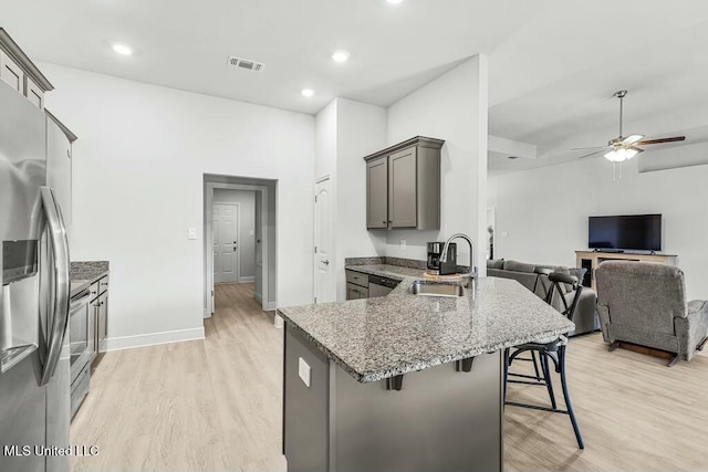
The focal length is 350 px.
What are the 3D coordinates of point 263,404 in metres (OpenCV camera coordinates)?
(-0.66, 1.23, 2.55)

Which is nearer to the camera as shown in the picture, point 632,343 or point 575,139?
point 632,343

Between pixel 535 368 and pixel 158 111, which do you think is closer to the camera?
pixel 535 368

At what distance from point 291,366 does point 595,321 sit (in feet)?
14.4

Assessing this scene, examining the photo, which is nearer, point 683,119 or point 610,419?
point 610,419

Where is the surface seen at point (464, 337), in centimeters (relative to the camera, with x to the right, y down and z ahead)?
(40, 37, 126)

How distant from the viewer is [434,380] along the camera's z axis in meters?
1.42

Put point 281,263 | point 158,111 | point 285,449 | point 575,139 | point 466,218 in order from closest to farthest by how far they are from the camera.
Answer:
point 285,449
point 466,218
point 158,111
point 281,263
point 575,139

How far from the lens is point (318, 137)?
487 cm

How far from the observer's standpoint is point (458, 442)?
1.48 m

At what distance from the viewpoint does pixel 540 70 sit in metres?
3.62

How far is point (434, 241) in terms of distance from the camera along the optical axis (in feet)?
12.5

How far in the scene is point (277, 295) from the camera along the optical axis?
15.5ft

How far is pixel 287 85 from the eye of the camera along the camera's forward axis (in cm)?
403

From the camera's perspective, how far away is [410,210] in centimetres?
372

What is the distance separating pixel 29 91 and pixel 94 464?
2.19 m

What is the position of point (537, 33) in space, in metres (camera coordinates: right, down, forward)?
(1.57, -1.73, 2.97)

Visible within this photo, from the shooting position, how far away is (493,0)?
8.39ft

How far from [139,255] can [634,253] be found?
796 centimetres

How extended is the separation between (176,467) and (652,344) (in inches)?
170

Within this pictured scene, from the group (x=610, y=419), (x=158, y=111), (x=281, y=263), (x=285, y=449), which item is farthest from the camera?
(x=281, y=263)

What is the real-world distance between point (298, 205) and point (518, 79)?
10.2 ft

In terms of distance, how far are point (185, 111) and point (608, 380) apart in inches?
203
